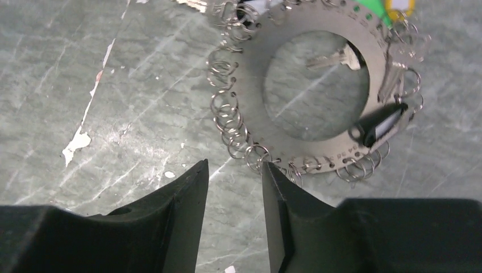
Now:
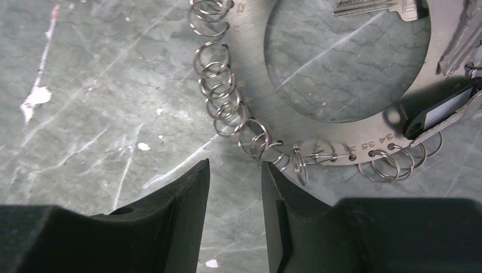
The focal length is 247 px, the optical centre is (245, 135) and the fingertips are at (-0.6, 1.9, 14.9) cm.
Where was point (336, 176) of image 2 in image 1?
[322, 181]
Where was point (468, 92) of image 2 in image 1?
[398, 112]
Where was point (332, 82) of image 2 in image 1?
[311, 112]
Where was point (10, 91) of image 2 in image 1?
[54, 140]
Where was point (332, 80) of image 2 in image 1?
[310, 111]
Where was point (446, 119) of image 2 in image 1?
[389, 131]
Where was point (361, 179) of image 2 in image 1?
[340, 181]
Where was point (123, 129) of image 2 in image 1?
[152, 162]
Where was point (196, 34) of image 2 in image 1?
[211, 86]
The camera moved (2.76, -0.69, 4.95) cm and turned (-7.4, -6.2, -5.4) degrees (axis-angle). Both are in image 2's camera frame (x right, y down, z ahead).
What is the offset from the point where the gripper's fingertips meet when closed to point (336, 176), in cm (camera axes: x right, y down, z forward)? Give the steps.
In image 1: (322, 181)
Lens distortion: small
Without the rotation = (322, 181) rotated by (7.4, 6.2, 5.4) degrees = (347, 158)
Shift in y = 158 − 176 = -18 px
Pixels from centre = 158 − 135 = 23 px
Depth = (focal length × move down − pixels from centre × move ahead) / shift = (247 × (-0.69) − 23 × 4.95) / (-18) = (-170.43 − 113.85) / (-18) = -284.28 / (-18) = 15.8 cm
Right of the camera = (x − centre x) × depth / focal length = (336 − 245) × 15.8 / 247 = 5.8 cm
Down from the camera = (y − centre y) × depth / focal length = (176 − 135) × 15.8 / 247 = 2.6 cm
Offset = (right, down, depth) − fingertips = (5.8, 2.6, 15.8) − (-0.6, 1.9, 14.9) = (6.4, 0.7, 0.9) cm
Would closing now pinch that exact spot? no
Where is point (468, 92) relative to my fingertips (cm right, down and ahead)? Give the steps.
In image 1: (398, 112)
Lens distortion: small
Without the rotation = (398, 112) rotated by (7.4, 6.2, 5.4) degrees = (444, 94)
Shift in x = 444 − 468 = -24 px
Pixels from centre = 444 − 245 = 199 px
Depth = (focal length × move right − pixels from centre × move ahead) / shift = (247 × 2.76 − 199 × 4.95) / (-24) = (681.72 − 985.05) / (-24) = -303.33 / (-24) = 12.6 cm
Right of the camera = (x − centre x) × depth / focal length = (468 − 245) × 12.6 / 247 = 11.4 cm
Down from the camera = (y − centre y) × depth / focal length = (92 − 135) × 12.6 / 247 = -2.2 cm
Offset = (right, down, depth) − fingertips = (11.4, -2.2, 12.6) − (-0.6, 1.9, 14.9) = (12.0, -4.1, -2.3) cm
Would closing now pinch that exact spot? no
